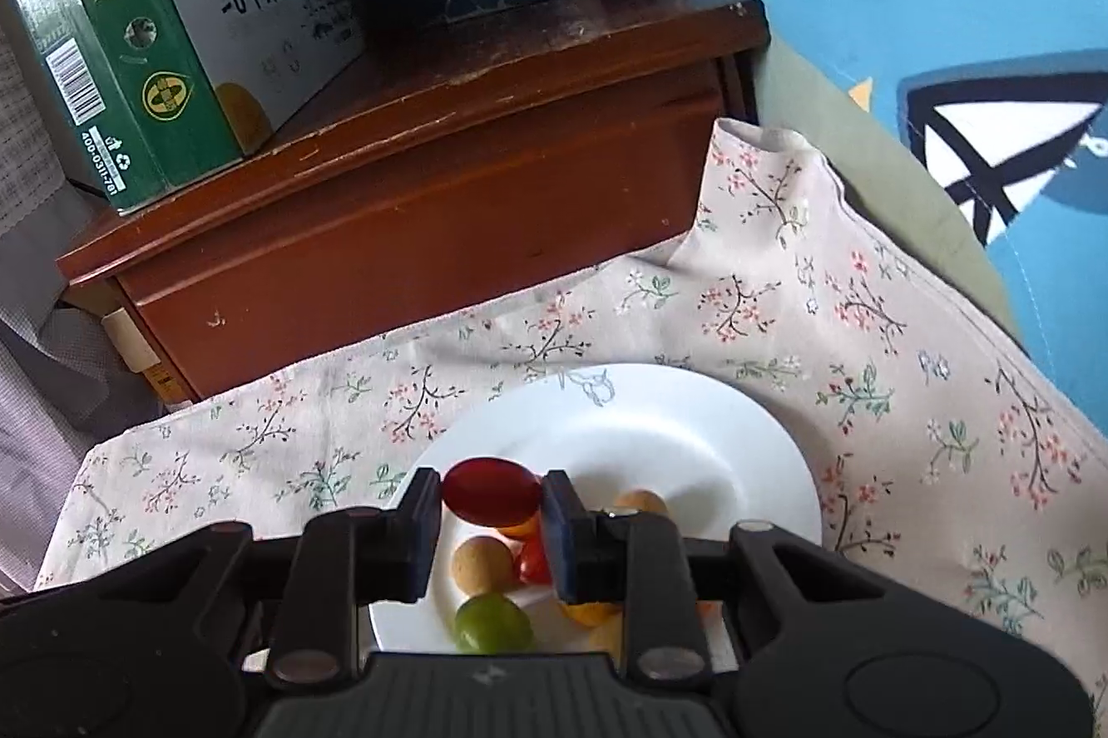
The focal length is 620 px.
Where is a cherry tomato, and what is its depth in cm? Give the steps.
Location: (484, 490)
Endpoints: (487, 526), (495, 458)
Apparent size = √((495 − 487)² + (526 − 458)²) = 68 px
True size ≈ 1.6 cm
Distance from the camera = focal length × true size / apparent size = 620 × 1.6 / 68 = 14.6 cm
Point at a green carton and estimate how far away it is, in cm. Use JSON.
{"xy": [184, 7], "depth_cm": 28.5}
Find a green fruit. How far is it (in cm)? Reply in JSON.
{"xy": [488, 622], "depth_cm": 22.2}
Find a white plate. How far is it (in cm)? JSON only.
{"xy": [678, 434], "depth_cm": 29.3}
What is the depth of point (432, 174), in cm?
36.2
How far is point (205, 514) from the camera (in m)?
0.368
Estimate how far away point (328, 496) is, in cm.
34.7
